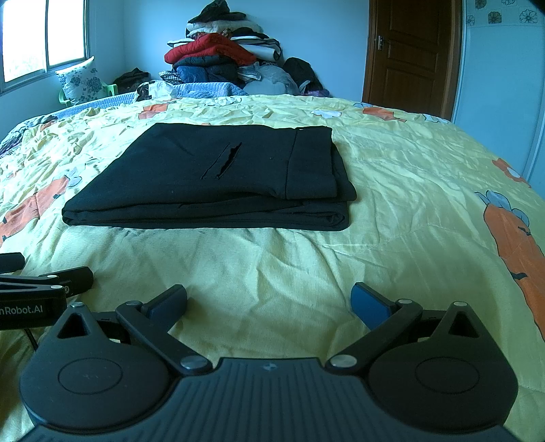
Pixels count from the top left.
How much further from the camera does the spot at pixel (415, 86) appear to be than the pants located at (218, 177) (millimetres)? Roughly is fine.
1589 mm
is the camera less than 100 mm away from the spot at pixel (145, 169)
Nope
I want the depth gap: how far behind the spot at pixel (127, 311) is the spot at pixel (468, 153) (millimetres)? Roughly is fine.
272 mm
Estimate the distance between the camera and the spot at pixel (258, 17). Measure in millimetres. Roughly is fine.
1731 mm
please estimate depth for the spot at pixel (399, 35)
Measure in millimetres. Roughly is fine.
1538 mm
